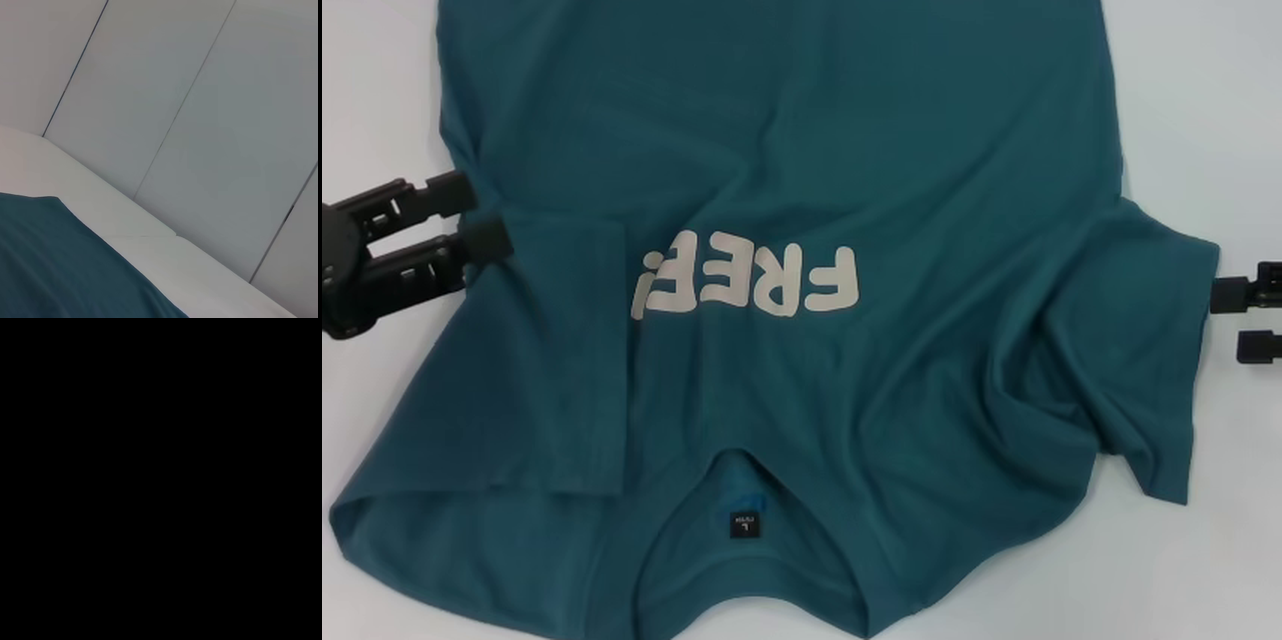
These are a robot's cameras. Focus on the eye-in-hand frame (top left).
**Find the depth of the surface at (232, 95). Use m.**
1.004 m

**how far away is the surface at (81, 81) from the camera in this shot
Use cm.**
122.4 cm

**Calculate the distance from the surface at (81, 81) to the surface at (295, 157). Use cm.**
66.7 cm

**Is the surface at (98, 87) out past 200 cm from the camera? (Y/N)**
N

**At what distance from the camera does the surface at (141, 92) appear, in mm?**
1125 mm

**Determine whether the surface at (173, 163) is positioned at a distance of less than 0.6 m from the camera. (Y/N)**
N

